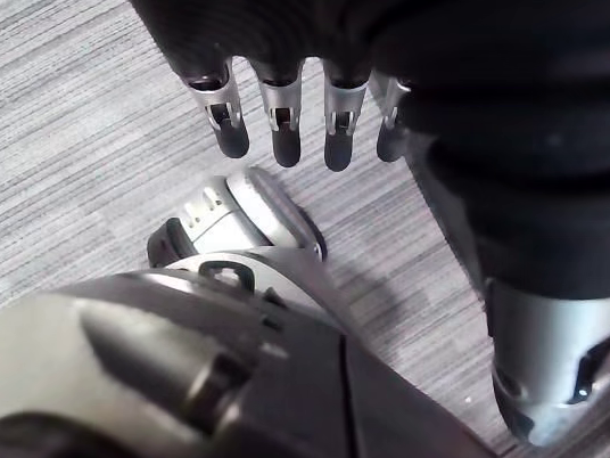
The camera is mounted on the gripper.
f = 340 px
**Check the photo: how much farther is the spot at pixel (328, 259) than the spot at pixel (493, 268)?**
47.8 centimetres

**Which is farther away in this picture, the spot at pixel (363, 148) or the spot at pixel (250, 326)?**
the spot at pixel (363, 148)

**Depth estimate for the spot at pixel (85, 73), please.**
52.6 centimetres

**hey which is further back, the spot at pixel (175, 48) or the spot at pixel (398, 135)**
the spot at pixel (398, 135)

